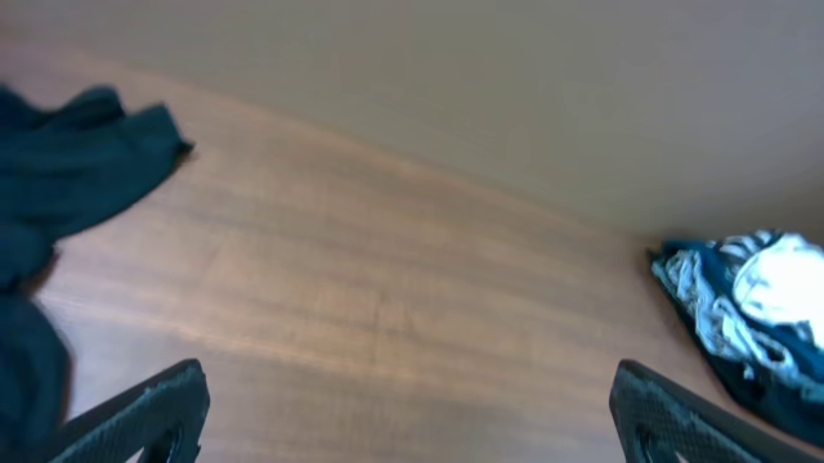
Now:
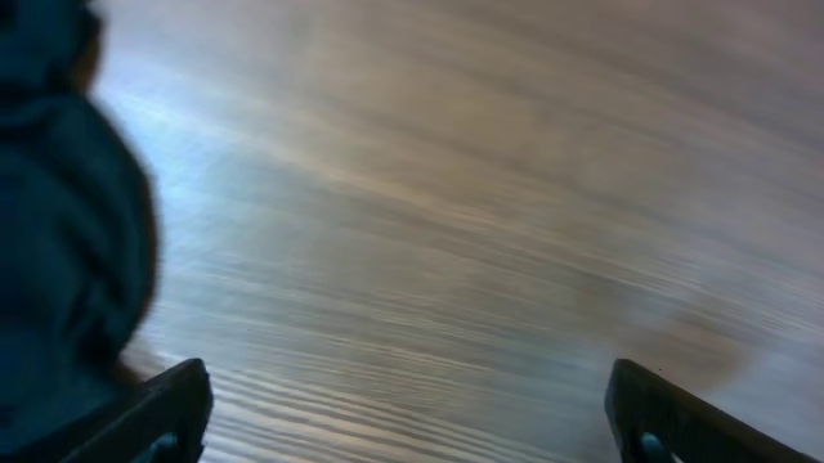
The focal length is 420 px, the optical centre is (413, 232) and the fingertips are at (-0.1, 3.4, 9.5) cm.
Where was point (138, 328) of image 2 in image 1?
out of view
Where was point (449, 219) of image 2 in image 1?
[330, 367]
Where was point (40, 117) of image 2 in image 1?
out of view
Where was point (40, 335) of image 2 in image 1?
out of view
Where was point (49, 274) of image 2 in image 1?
out of view
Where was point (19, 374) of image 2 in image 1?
out of view
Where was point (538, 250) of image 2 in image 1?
[401, 384]
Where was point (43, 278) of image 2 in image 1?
out of view
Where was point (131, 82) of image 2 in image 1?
[73, 290]
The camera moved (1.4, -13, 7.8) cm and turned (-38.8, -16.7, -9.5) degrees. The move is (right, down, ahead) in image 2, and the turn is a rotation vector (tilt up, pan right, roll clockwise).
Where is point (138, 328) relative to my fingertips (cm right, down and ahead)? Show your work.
Same point in image 1: out of view, so can't triangulate
Estimated depth ≈ 23.1 cm
Right of the camera ≈ -15.3 cm
Down from the camera ≈ 5.4 cm
From the fingertips = (right, down, depth) − fingertips = (-15.3, 5.4, 23.1) − (-0.1, 3.4, 9.5) = (-15.2, 2.0, 13.6) cm
Between the fingers? no
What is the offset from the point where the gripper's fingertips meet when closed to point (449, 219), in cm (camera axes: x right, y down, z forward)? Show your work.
Same point in image 1: (330, 367)
Lens distortion: small
With the camera's turn undone = (330, 367) rotated by (38.8, 16.7, 9.5) degrees = (461, 65)
Disparity in y = 65 − 219 = -154 px
Pixels from centre = 65 − 232 = -167 px
Depth = (focal length × move down − pixels from centre × move ahead) / disparity = (420 × (-13) − (-167) × 7.8) / (-154) = (-5460 − (-1302.6)) / (-154) = -4157.4 / (-154) = 27.0 cm
Right of the camera = (x − centre x) × depth / focal length = (449 − 413) × 27.0 / 420 = 2.3 cm
Down from the camera = (y − centre y) × depth / focal length = (219 − 232) × 27.0 / 420 = -0.8 cm
From the fingertips = (right, down, depth) − fingertips = (2.3, -0.8, 27.0) − (-0.1, 3.4, 9.5) = (2.4, -4.2, 17.5) cm
Between the fingers? no
